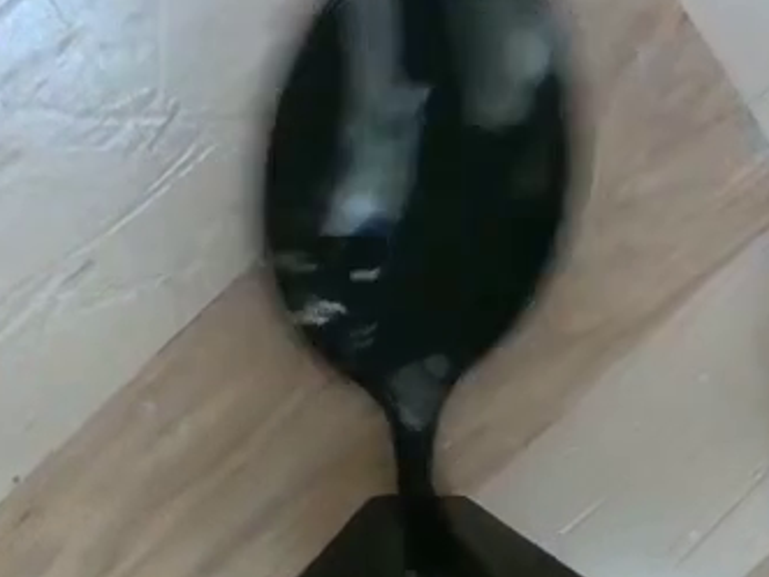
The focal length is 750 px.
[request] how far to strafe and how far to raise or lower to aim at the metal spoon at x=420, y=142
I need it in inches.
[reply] Jog 0.1 in left and 2.1 in up.
